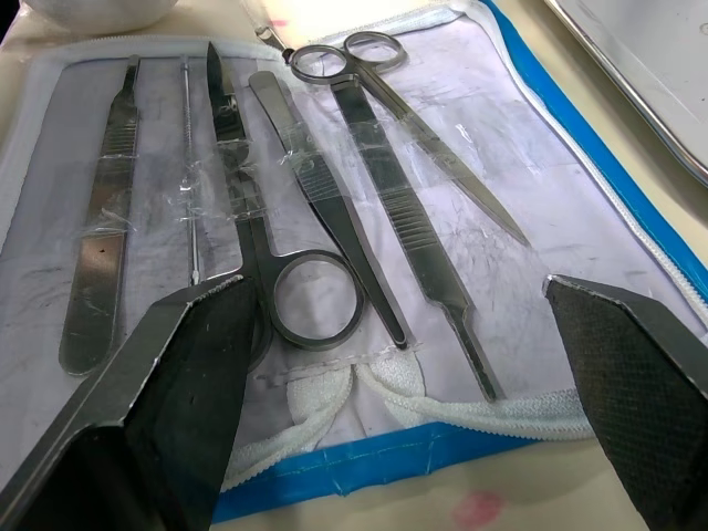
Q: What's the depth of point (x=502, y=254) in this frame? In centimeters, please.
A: 11.5
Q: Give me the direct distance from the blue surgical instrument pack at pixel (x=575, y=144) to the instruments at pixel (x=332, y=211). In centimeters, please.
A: 8.5
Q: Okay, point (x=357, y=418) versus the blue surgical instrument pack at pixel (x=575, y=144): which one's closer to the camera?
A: point (x=357, y=418)
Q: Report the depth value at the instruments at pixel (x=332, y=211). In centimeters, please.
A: 12.2
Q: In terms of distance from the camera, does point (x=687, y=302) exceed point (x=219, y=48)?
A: No
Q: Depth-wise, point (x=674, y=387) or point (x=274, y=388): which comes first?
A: point (x=674, y=387)
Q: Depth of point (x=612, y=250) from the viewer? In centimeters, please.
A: 11.6
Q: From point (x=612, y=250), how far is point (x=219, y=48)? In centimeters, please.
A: 15.8
